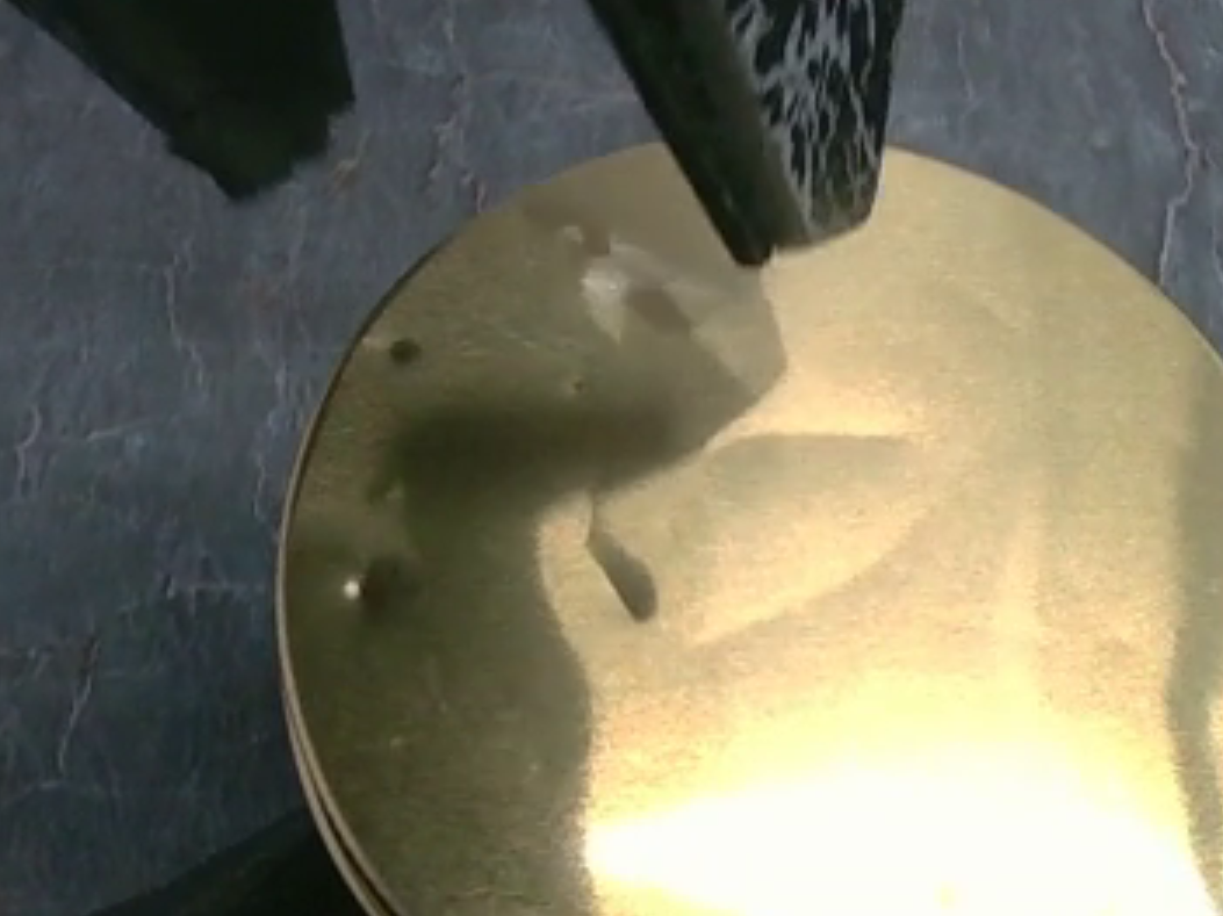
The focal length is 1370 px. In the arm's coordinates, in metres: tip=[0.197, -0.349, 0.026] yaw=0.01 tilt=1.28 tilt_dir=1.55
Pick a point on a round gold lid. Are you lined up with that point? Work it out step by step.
Round gold lid: pixel (810, 680)
Where the gripper would land if lowered straight down: (779, 805)
Offset right in the picture ~ -0.004 m
Offset up in the picture ~ -0.005 m, ignoring height (the point only appears above the landing spot because of the viewpoint)
Picture right, in the arm's axes = (cos(yaw), sin(yaw)) = (cos(0.01), sin(0.01)) = (1.000, 0.010)
Picture up, in the arm's axes = (-sin(yaw), cos(yaw)) = (-0.010, 1.000)
Move = offset right * picture right + offset up * picture up = -0.004 * (1.000, 0.010) + (-0.005) * (-0.010, 1.000) = (-0.004, -0.005) m
Goal = tip + move = (0.197, -0.349) + (-0.004, -0.005) = (0.193, -0.354) m
Distance to move = sqrt((-0.004)**2 + (-0.005)**2) = 0.006 m
Lined up (within 0.02 m)? 0.006 < 0.02, so yes
